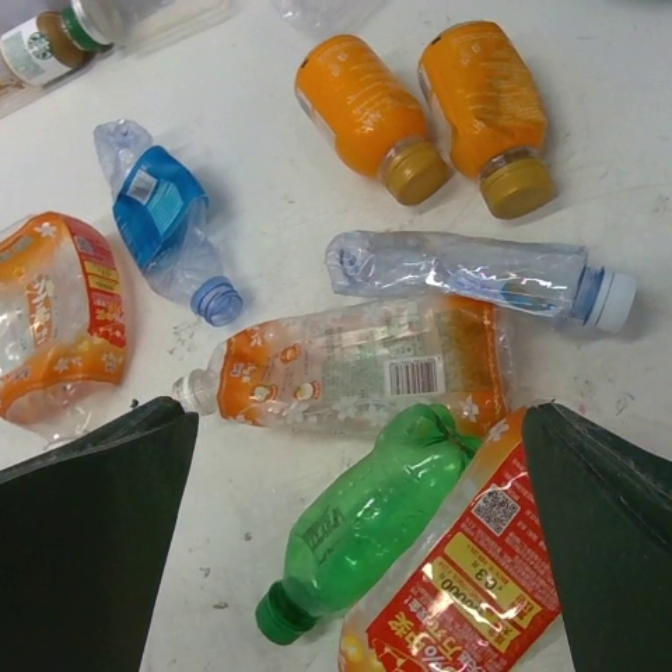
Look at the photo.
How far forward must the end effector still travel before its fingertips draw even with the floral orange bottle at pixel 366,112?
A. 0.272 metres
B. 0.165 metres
A
